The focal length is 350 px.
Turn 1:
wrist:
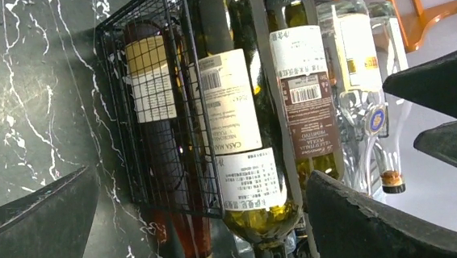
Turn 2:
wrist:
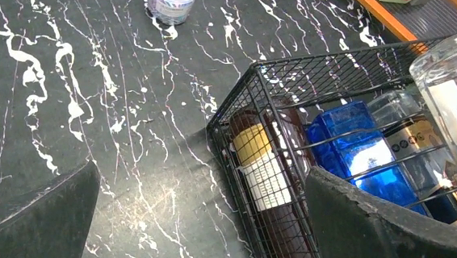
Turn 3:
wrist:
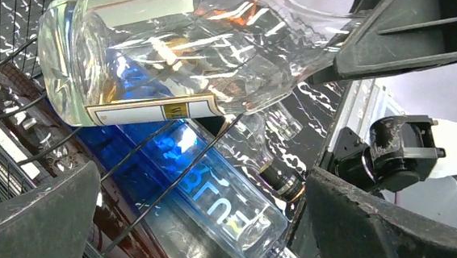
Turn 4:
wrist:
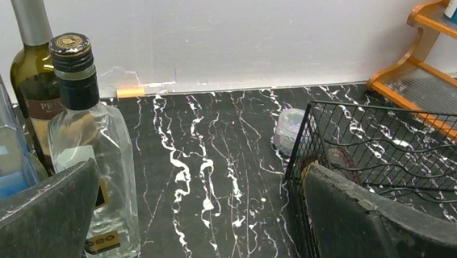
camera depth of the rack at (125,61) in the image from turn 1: 36 cm
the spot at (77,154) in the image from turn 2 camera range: 35 cm
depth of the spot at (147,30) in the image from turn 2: 43 cm
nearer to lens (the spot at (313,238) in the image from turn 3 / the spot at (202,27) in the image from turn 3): The spot at (202,27) in the image from turn 3
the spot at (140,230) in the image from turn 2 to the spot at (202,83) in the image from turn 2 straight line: 19 cm
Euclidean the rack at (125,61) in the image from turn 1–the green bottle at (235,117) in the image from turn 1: 16 cm
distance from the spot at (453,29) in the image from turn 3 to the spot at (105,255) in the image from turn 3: 31 cm
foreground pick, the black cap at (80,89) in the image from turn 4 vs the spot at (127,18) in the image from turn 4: The black cap at (80,89) in the image from turn 4
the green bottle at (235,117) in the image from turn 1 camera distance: 27 cm
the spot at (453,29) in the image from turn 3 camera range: 23 cm
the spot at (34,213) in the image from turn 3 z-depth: 9 cm
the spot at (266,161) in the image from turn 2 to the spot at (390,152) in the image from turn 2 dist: 15 cm
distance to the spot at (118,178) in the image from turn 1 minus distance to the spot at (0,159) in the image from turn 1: 8 cm
